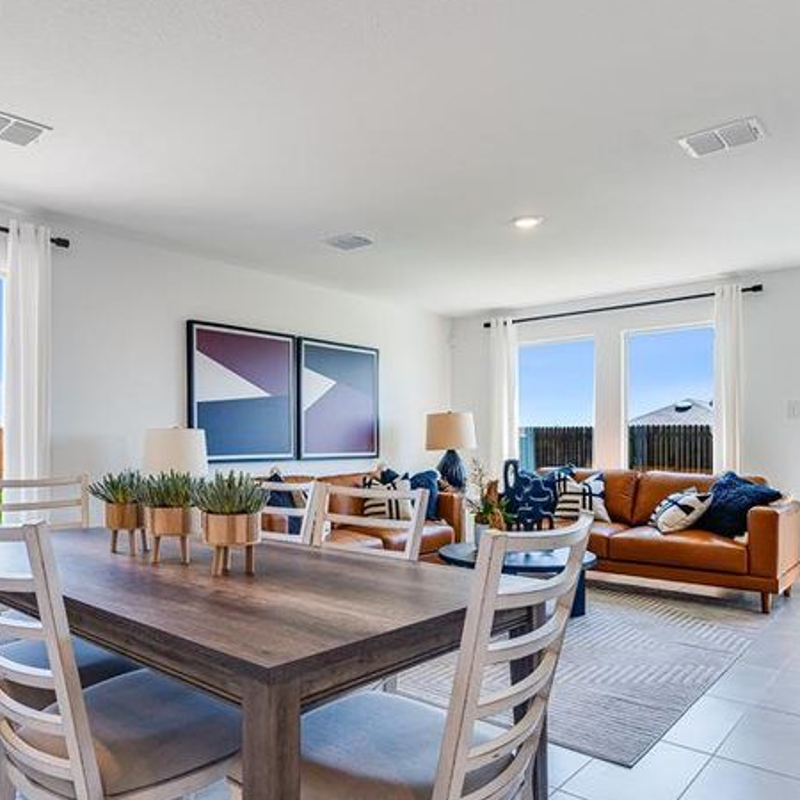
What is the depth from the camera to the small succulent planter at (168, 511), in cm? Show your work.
Edges: (159, 472), (157, 562)
Physical size across the line of sight ≈ 24.9 cm
Size in the image = √((159 - 157)² + (562 - 472)²) = 90 px
Focal length ≈ 690 px
Depth = focal length × physical size / size in the image = 690 × 24.9 / 90 = 190.9 cm
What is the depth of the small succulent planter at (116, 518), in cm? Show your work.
Edges: (128, 469), (133, 555)
Physical size across the line of sight ≈ 26.1 cm
Size in the image = √((133 - 128)² + (555 - 469)²) = 86 px
Depth = focal length × physical size / size in the image = 690 × 26.1 / 86 = 209.4 cm
